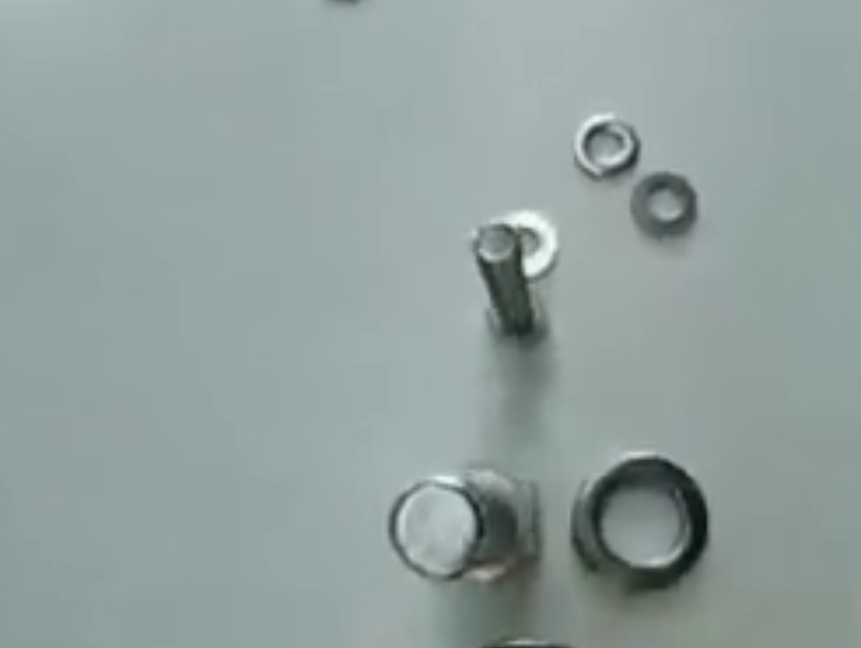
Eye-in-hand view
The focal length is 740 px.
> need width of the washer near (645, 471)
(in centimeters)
3.5cm
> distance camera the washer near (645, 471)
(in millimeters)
194mm
